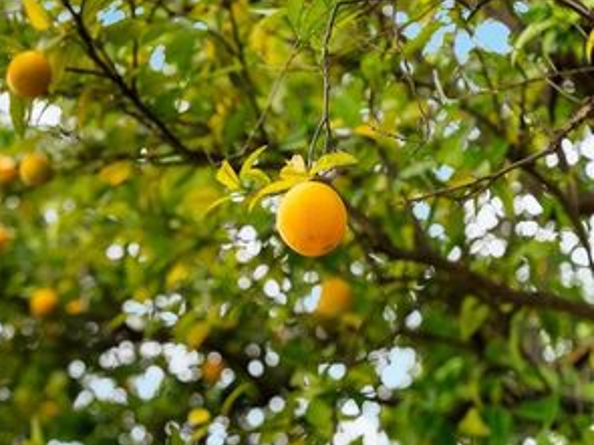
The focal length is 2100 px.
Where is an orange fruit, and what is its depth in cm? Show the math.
Location: (311, 218)
Opposite edges: (305, 182), (317, 254)
Span in the image = √((317 - 305)² + (254 - 182)²) = 73 px
Physical span ≈ 7.2 cm
Depth = focal length · physical span / span in the image = 2100 · 7.2 / 73 = 207.1 cm
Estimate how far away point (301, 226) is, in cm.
204.7
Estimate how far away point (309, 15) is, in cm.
213.9
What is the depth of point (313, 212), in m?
2.033
